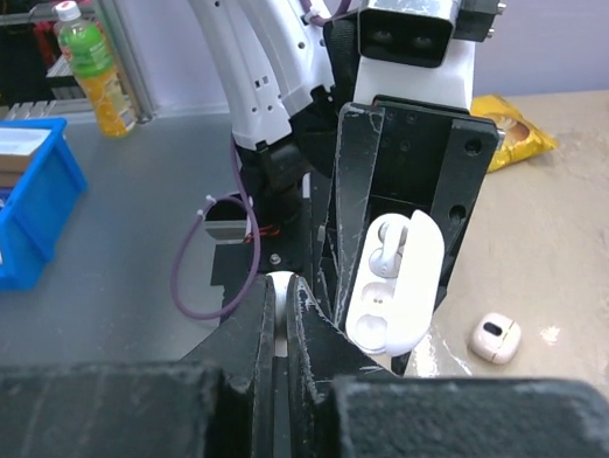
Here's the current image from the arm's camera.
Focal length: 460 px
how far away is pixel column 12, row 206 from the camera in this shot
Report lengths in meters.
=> 0.528 meters
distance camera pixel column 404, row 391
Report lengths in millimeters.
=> 33 millimeters
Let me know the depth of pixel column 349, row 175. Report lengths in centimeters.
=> 22.7 centimeters
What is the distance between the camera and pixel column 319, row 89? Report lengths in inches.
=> 14.2 inches
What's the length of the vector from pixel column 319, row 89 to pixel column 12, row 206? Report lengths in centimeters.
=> 40.4 centimeters
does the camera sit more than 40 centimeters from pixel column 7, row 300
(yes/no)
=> yes
